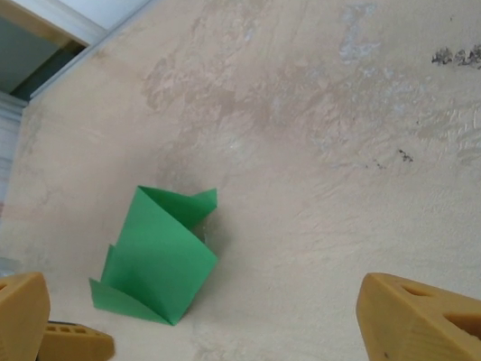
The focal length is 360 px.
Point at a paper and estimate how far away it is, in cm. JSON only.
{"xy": [159, 264], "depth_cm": 32.4}
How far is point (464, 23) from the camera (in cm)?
23.7
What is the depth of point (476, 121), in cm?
21.7
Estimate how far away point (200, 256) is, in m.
0.300
